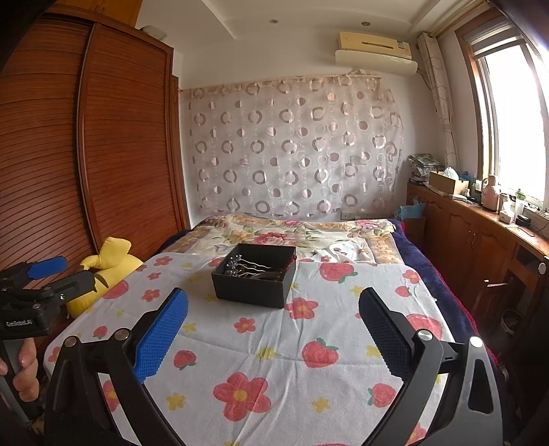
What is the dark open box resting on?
It is resting on the white cloth printed with strawberries and flowers.
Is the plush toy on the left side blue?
No, it's yellow.
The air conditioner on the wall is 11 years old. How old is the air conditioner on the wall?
11 years old
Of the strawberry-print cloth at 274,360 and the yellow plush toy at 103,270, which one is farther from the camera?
The yellow plush toy is further.
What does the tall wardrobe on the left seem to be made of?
Reddish-brown wood
